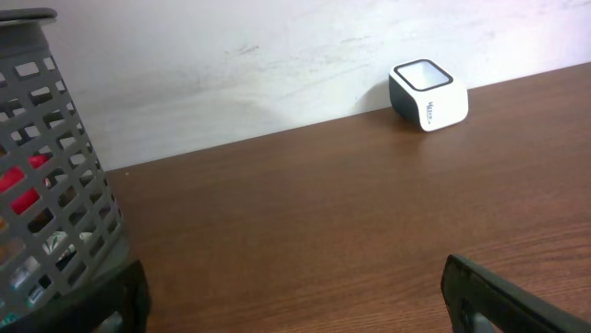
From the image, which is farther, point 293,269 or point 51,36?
point 51,36

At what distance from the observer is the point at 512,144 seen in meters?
0.42

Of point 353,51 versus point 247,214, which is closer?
point 247,214

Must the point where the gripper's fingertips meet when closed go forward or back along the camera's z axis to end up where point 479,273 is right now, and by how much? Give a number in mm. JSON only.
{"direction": "back", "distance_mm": 18}

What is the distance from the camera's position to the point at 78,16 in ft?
1.66

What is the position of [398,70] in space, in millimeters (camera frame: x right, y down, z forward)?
(179, -170, 526)

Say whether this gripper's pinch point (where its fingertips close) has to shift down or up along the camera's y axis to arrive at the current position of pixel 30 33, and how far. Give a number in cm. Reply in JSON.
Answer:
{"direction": "up", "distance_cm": 15.4}

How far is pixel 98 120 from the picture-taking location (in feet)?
1.96

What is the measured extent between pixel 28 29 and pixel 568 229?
0.53 m

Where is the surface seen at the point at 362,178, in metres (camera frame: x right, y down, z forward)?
(0.094, 0.015, 0.430)

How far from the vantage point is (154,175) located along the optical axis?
0.58 metres

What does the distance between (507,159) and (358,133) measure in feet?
0.77

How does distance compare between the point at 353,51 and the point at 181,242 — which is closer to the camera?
the point at 181,242

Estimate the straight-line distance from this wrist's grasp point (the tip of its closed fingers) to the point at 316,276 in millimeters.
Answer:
221

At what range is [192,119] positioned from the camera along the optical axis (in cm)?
60.8

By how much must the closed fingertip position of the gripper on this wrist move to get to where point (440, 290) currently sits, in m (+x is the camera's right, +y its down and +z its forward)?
(0.126, 0.074, 0.165)

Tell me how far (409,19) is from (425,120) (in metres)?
0.20

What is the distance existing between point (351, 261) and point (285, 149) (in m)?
0.29

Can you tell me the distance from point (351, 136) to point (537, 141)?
0.894 feet

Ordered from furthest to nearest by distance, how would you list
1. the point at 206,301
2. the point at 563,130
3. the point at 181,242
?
the point at 563,130 > the point at 181,242 > the point at 206,301

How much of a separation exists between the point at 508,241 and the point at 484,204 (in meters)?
0.06

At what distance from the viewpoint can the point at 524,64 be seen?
596 millimetres

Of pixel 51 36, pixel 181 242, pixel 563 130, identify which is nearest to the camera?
pixel 181 242

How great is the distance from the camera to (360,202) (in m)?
0.39

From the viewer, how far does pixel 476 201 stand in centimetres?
34.3

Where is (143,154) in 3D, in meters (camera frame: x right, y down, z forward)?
(-0.327, -0.028, 0.638)

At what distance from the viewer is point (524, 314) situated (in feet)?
0.20
